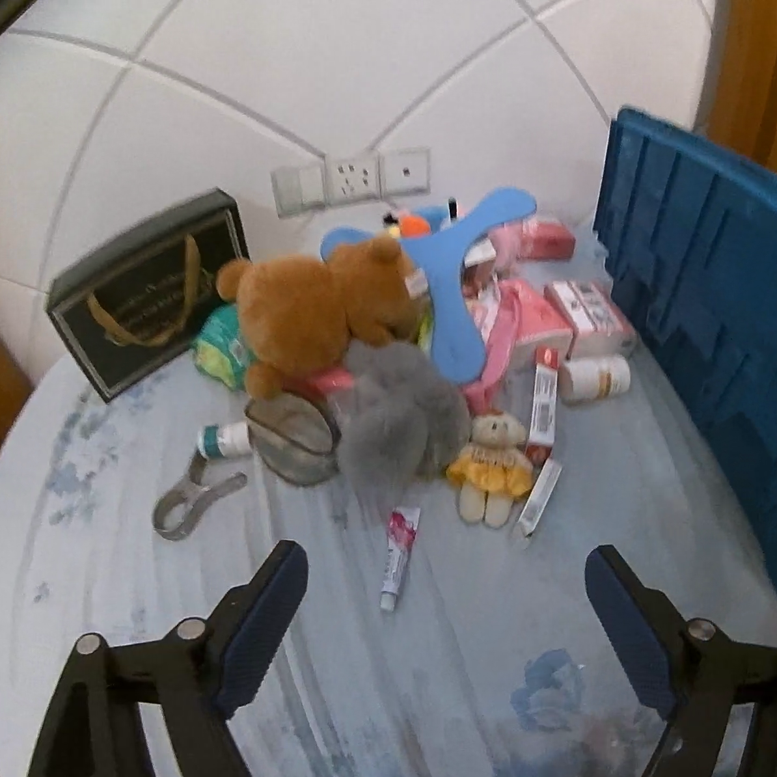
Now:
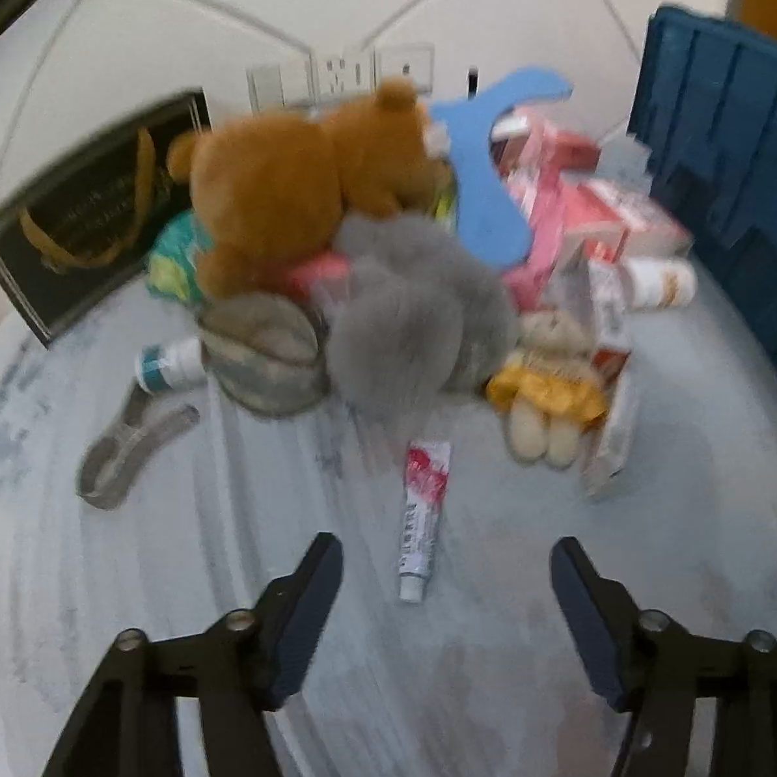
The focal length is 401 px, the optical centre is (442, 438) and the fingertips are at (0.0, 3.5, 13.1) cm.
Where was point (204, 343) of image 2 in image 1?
[250, 428]
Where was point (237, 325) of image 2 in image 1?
[274, 415]
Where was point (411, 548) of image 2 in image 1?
[387, 577]
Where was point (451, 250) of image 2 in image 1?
[425, 372]
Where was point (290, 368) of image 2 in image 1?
[313, 456]
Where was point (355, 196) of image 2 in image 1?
[357, 328]
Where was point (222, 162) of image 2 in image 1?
[262, 302]
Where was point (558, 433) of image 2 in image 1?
[494, 504]
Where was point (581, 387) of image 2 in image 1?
[512, 472]
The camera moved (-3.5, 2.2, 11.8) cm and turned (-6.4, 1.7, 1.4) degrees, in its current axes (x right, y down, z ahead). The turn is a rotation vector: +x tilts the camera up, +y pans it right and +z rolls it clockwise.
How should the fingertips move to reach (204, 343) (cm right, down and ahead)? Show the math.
In image 1: (250, 428)
Lens distortion: too large to triangulate
Depth ≈ 23.9 cm
Right of the camera ≈ -16.7 cm
Down from the camera ≈ -6.7 cm
From the fingertips = (right, down, depth) − fingertips = (-16.7, -6.7, 23.9) − (0.0, 3.5, 13.1) = (-16.7, -10.2, 10.8) cm
Between the fingers? no
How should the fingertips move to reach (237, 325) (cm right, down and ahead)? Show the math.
In image 1: (274, 415)
Lens distortion: too large to triangulate
Depth ≈ 23.6 cm
Right of the camera ≈ -13.8 cm
Down from the camera ≈ -7.6 cm
From the fingertips = (right, down, depth) − fingertips = (-13.8, -7.6, 23.6) − (0.0, 3.5, 13.1) = (-13.8, -11.1, 10.5) cm
Between the fingers? no
